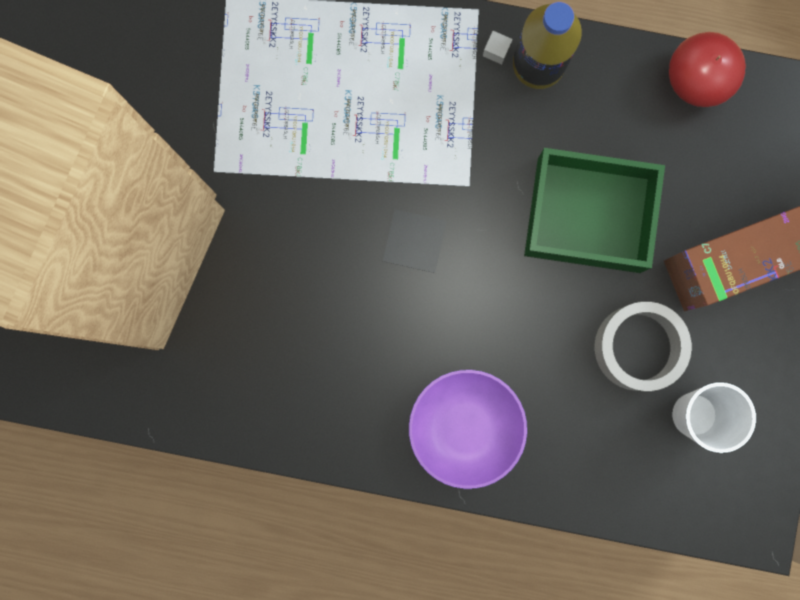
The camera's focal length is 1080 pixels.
**Camera distance of the point at [685, 81]? Answer in meters. Roughly is fine.**
1.2 m

**Report the depth value at the block seen at [497, 47]. Answer in meters. Roughly is fine.**
1.2 m

**Say the depth of the cup seen at [716, 417]. Answer in meters. Roughly is fine.**
1.2 m

**Is it more than 3 m from the camera to the point at [714, 202]? Reply YES or NO.**
NO

**What depth would a depth sensor at the camera report for the bowl seen at [468, 429]? Answer in meters. Roughly is fine.**
1.2 m

